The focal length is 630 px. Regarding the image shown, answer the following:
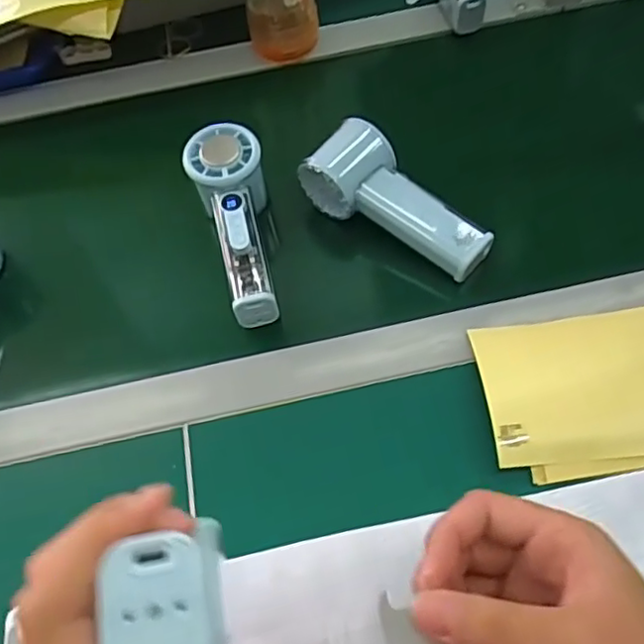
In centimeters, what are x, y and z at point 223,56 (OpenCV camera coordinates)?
(-9.6, -25.9, 61.3)

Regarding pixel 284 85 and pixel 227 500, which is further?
pixel 284 85

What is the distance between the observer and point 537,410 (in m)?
0.389

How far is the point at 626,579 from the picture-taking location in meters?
0.228

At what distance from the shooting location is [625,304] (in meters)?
0.442

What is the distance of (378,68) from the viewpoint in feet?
3.094

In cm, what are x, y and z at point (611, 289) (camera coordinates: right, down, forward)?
(20.5, -2.3, 43.9)

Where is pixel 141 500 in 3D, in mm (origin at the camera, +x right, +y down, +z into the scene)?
(-55, 54, 192)

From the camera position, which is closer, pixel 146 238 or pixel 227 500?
pixel 227 500

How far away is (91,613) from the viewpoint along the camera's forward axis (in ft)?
0.570

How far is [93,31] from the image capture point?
0.525 metres

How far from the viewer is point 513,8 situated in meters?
0.606

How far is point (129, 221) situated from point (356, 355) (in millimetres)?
727

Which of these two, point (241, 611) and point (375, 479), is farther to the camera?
point (375, 479)

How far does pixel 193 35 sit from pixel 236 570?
50.4 cm

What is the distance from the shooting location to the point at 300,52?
1.925 feet

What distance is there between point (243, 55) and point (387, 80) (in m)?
0.388

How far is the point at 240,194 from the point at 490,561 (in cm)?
31.8

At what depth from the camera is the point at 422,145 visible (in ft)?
3.080

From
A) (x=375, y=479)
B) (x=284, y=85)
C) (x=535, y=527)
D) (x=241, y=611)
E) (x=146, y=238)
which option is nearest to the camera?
(x=535, y=527)

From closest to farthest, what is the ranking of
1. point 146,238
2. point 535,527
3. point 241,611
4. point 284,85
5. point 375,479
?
point 535,527
point 241,611
point 375,479
point 284,85
point 146,238

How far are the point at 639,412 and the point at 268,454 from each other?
0.249m

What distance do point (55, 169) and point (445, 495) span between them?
2.675ft
